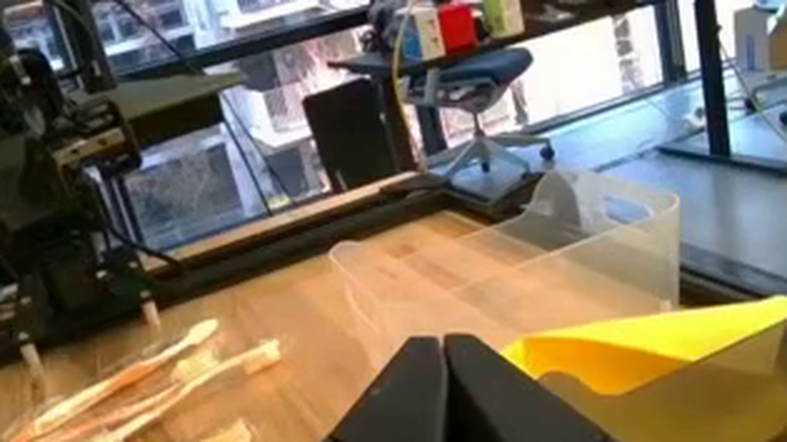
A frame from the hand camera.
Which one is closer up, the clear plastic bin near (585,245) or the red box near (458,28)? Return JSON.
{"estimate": "clear plastic bin"}
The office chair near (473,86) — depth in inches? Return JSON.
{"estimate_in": 114}
